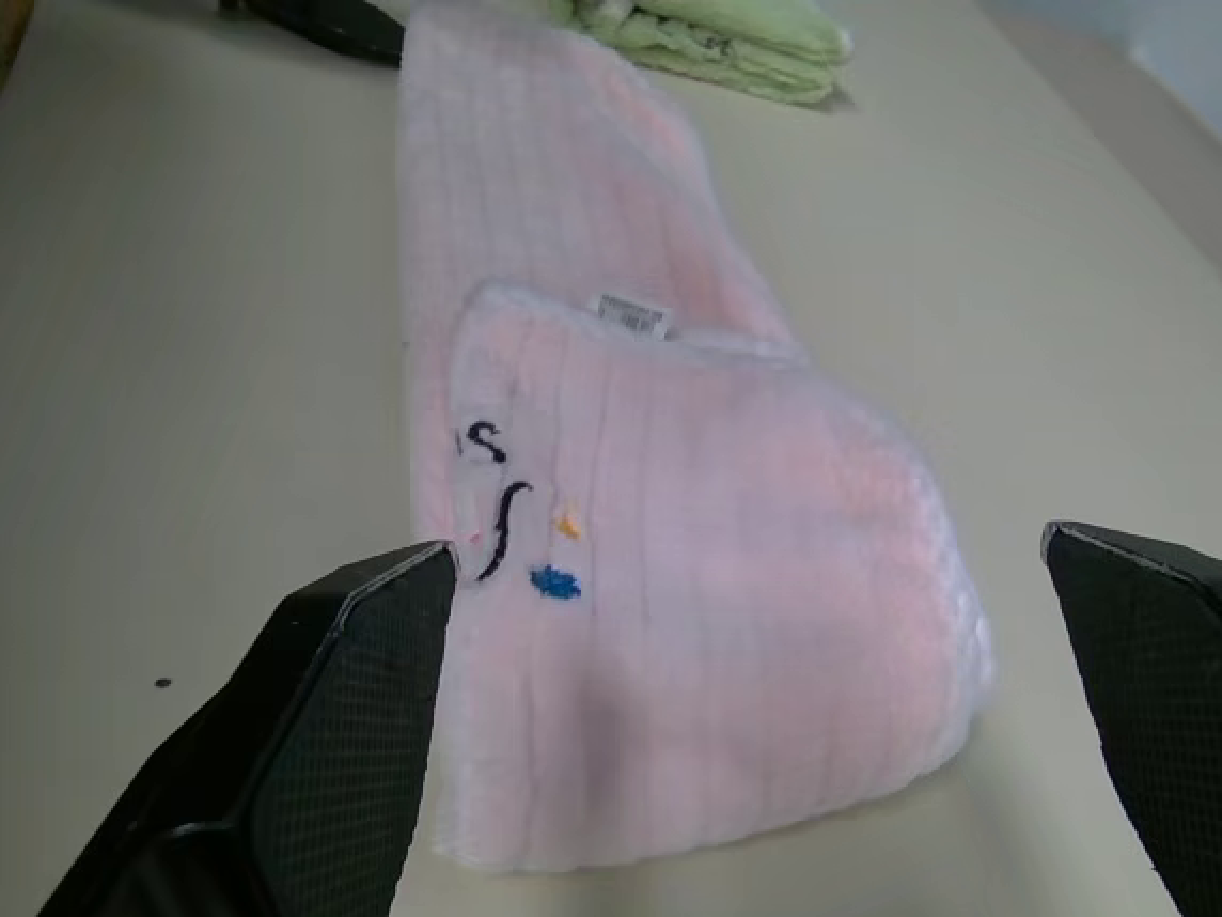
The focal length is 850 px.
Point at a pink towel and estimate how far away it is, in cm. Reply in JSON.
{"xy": [639, 558], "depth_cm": 20.0}
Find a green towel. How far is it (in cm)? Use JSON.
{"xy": [718, 41], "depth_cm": 41.9}
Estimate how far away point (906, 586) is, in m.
0.20
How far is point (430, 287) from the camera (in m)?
0.26
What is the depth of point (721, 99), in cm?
42.5
